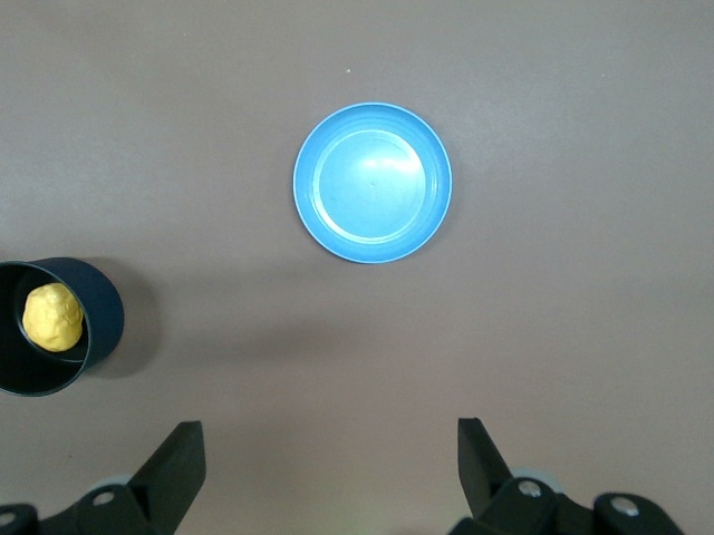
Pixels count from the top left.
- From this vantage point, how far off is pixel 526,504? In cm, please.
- 9.8 cm
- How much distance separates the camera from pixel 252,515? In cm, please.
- 64.5 cm
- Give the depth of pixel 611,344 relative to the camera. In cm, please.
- 58.5 cm
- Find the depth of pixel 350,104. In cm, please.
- 54.2 cm
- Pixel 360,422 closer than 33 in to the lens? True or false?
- True
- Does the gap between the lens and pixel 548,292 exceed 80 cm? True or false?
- False
